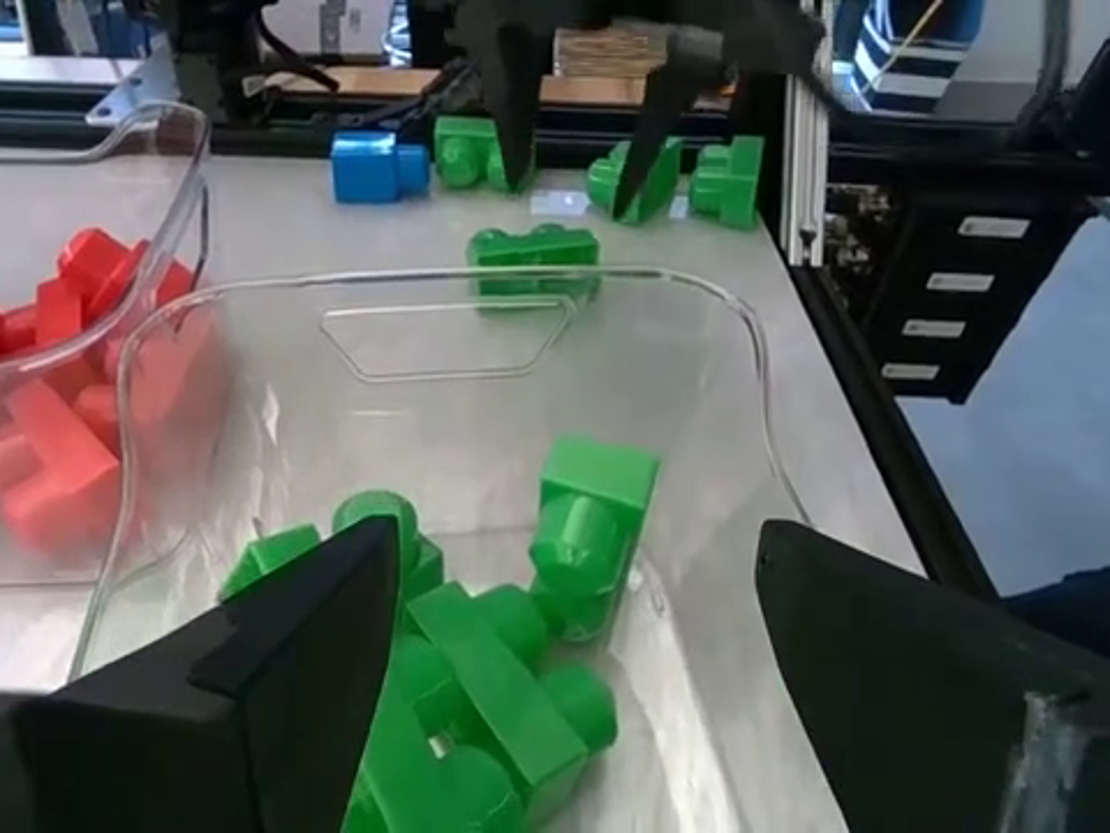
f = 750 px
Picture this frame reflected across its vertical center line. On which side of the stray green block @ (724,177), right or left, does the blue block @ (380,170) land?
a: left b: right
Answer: b: right
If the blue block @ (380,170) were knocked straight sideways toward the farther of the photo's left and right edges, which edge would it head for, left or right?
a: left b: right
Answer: b: right
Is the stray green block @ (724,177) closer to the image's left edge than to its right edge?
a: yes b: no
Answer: b: no
